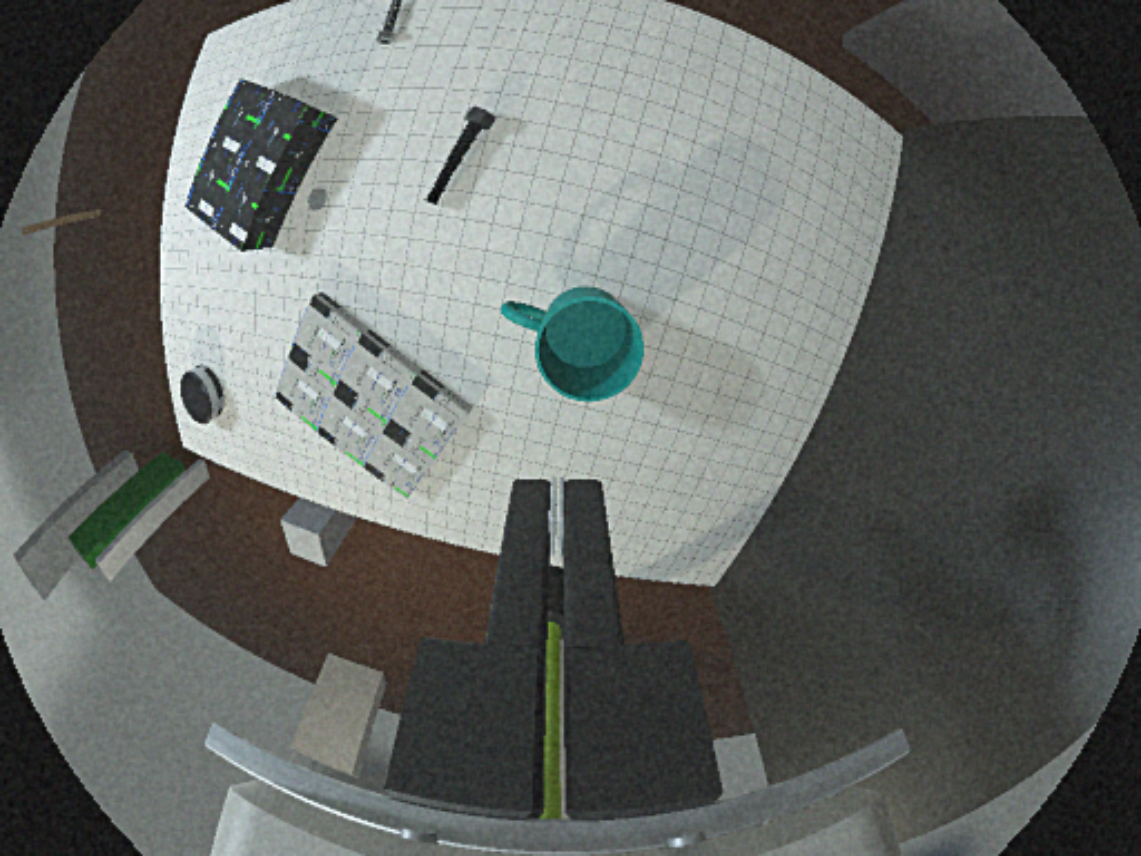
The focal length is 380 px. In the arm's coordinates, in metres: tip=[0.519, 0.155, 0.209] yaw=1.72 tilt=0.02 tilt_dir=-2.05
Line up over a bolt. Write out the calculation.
Bolt: pixel (462, 148)
Spot straight below the gripper: (566, 325)
Offset right in the picture ≈ -0.095 m
Offset up in the picture ≈ 0.173 m
Picture right, in the arm's axes = (cos(yaw), sin(yaw)) = (cos(1.72), sin(1.72)) = (-0.149, 0.989)
Picture up, in the arm's axes = (-sin(yaw), cos(yaw)) = (-0.989, -0.149)
Move = offset right × picture right + offset up × picture up = -0.095 × (-0.149, 0.989) + 0.173 × (-0.989, -0.149) = (-0.157, -0.120) m
New position = tip + move = (0.519, 0.155) + (-0.157, -0.120) = (0.362, 0.035) m
Length of the move = √((-0.157)² + (-0.120)²) = 0.198 m
Already lined up (within 0.02 m)? 0.198 ≥ 0.02, so no
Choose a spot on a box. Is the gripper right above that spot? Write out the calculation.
Box: pixel (261, 168)
Spot straight below the gripper: (566, 325)
Offset right in the picture ≈ -0.302 m
Offset up in the picture ≈ 0.194 m
Picture right, in the arm's axes = (cos(yaw), sin(yaw)) = (cos(1.72), sin(1.72)) = (-0.149, 0.989)
Picture up, in the arm's axes = (-sin(yaw), cos(yaw)) = (-0.989, -0.149)
Move = offset right × picture right + offset up × picture up = -0.302 × (-0.149, 0.989) + 0.194 × (-0.989, -0.149) = (-0.147, -0.328) m
New position = tip + move = (0.519, 0.155) + (-0.147, -0.328) = (0.372, -0.173) m
Length of the move = √((-0.147)² + (-0.328)²) = 0.359 m
Lined up (within 0.02 m)? 0.359 ≥ 0.02, so no
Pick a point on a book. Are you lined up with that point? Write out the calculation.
Book: pixel (366, 395)
Spot straight below the gripper: (566, 325)
Offset right in the picture ≈ -0.215 m
Offset up in the picture ≈ -0.067 m
Picture right, in the arm's axes = (cos(yaw), sin(yaw)) = (cos(1.72), sin(1.72)) = (-0.149, 0.989)
Picture up, in the arm's axes = (-sin(yaw), cos(yaw)) = (-0.989, -0.149)
Move = offset right × picture right + offset up × picture up = -0.215 × (-0.149, 0.989) + (-0.067) × (-0.989, -0.149) = (0.098, -0.203) m
New position = tip + move = (0.519, 0.155) + (0.098, -0.203) = (0.617, -0.048) m
Length of the move = √(0.098² + (-0.203)²) = 0.225 m
Lined up (within 0.02 m)? 0.225 ≥ 0.02, so no
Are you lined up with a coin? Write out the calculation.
Coin: pixel (317, 199)
Spot straight below the gripper: (566, 325)
Offset right in the picture ≈ -0.265 m
Offset up in the picture ≈ 0.153 m
Picture right, in the arm's axes = (cos(yaw), sin(yaw)) = (cos(1.72), sin(1.72)) = (-0.149, 0.989)
Picture up, in the arm's axes = (-sin(yaw), cos(yaw)) = (-0.989, -0.149)
Move = offset right × picture right + offset up × picture up = -0.265 × (-0.149, 0.989) + 0.153 × (-0.989, -0.149) = (-0.112, -0.285) m
New position = tip + move = (0.519, 0.155) + (-0.112, -0.285) = (0.407, -0.130) m
Length of the move = √((-0.112)² + (-0.285)²) = 0.306 m
Lined up (within 0.02 m)? 0.306 ≥ 0.02, so no
